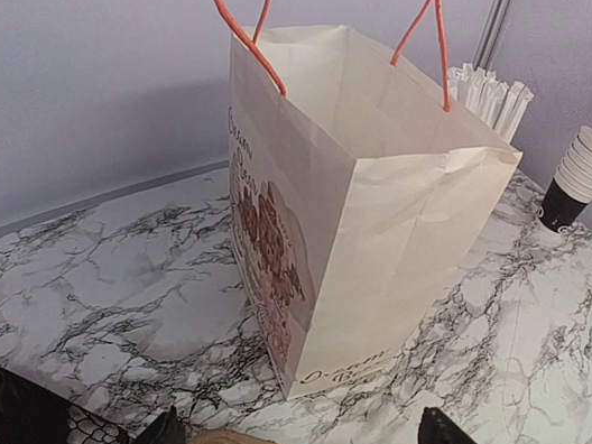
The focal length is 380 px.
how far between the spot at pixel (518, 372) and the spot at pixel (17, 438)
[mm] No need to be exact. 545
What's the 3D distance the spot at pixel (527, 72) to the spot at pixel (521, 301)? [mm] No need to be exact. 560
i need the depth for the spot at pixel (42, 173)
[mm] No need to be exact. 448
